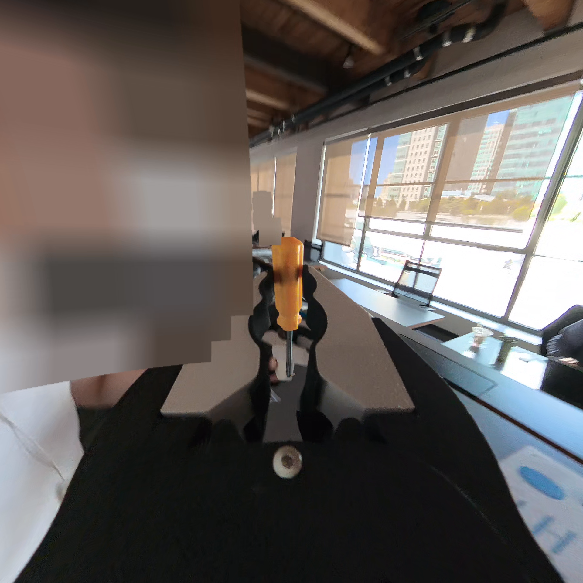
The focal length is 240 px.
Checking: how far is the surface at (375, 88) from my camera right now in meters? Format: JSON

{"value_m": 3.18}

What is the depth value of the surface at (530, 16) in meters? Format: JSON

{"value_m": 2.32}

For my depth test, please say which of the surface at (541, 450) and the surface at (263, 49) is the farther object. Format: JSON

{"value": "surface at (263, 49)"}

